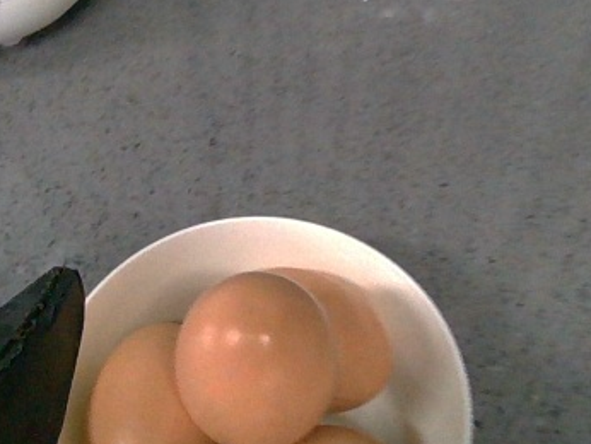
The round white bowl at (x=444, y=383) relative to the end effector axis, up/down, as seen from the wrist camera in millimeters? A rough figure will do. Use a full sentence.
In the gripper frame, the vertical correction needed to align with the round white bowl at (x=444, y=383) is 89 millimeters down.
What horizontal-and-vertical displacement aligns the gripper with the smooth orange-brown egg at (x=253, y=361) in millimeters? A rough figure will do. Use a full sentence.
Lining up the fingers on the smooth orange-brown egg at (x=253, y=361) means moving them 17 millimeters to the left and 56 millimeters down.
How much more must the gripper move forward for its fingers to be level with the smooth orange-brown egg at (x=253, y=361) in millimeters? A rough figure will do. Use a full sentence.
For the fingertips to be even with the smooth orange-brown egg at (x=253, y=361), the arm must advance 36 millimeters.
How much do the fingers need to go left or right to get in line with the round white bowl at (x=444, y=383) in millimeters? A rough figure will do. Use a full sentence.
The horizontal offset in the image from the tool tip to the round white bowl at (x=444, y=383) is 36 millimeters to the right.
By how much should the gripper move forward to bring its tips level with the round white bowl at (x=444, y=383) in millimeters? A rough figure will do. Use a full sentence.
Counting only the direction the gripper points, the round white bowl at (x=444, y=383) is ahead of the jaw tips by 56 millimeters.
